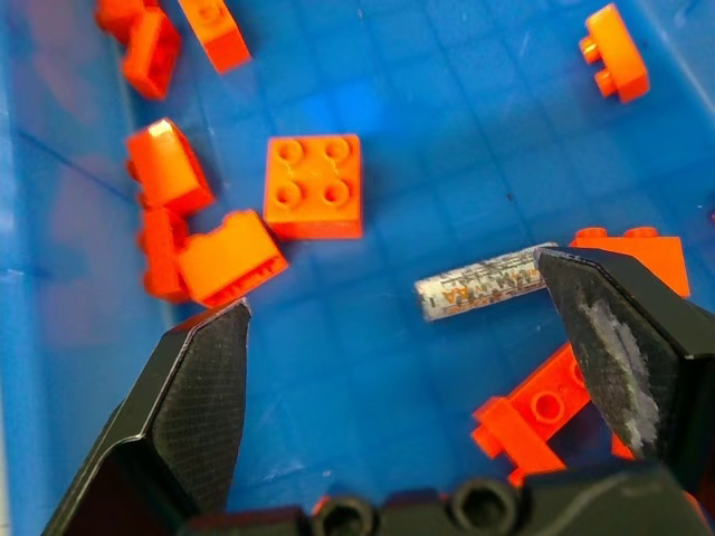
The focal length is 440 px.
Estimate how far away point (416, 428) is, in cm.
14.1
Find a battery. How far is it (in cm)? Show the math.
Position in the image: (486, 280)
Edges: (484, 260), (497, 303)
Size in pixels = √((497 − 484)² + (303 − 260)²) = 45 px
Real size ≈ 1.4 cm
Distance from the camera = focal length × real size ÷ size in pixels = 440 × 1.4 ÷ 45 = 13.7 cm
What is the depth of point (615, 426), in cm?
7.6
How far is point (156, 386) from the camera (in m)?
0.07
